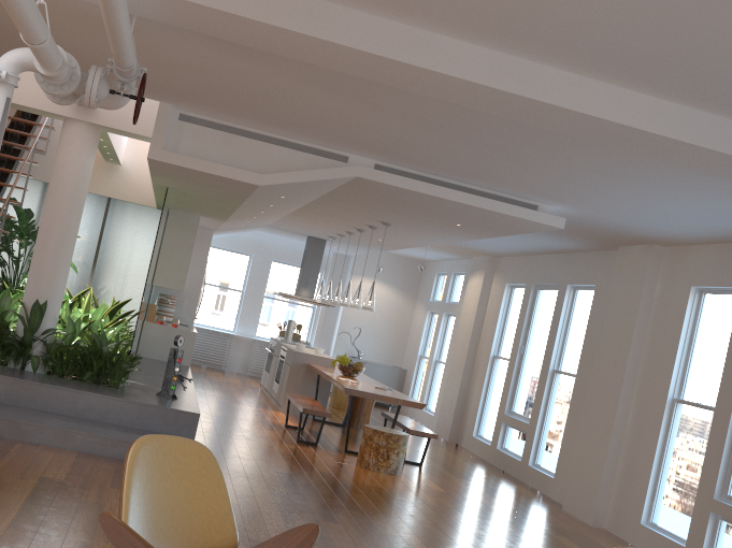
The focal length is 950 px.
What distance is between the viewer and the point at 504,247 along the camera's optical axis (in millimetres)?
12071

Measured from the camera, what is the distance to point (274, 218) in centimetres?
1283

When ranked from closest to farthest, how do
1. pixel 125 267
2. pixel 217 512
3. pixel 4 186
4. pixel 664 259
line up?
pixel 217 512, pixel 664 259, pixel 4 186, pixel 125 267

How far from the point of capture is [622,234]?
8.79 meters

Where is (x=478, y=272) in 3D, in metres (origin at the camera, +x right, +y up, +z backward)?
(1.64, 0.02, -13.83)

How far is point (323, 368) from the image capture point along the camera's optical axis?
40.4 ft

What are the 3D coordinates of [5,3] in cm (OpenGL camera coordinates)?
(-123, 92, -329)

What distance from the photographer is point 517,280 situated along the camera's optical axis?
12568mm

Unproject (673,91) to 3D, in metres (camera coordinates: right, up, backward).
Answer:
(1.47, 0.87, -4.56)

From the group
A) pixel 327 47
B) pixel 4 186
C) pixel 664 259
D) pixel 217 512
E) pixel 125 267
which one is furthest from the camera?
pixel 125 267

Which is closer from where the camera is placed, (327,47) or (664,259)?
(327,47)

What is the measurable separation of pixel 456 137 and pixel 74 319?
15.9 ft

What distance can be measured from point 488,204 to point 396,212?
1711 mm

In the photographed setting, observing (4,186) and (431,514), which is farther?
(4,186)

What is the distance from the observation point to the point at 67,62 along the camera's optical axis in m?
4.35

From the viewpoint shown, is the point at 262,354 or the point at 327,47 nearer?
the point at 327,47

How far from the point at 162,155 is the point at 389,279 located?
33.5ft

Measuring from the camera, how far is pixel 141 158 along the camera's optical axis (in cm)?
1256

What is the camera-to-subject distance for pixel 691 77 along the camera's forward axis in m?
4.31

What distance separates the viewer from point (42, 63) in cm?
420

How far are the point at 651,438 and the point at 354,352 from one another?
9191 mm

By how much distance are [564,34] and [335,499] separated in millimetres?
4465

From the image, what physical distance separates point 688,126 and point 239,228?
10.4m
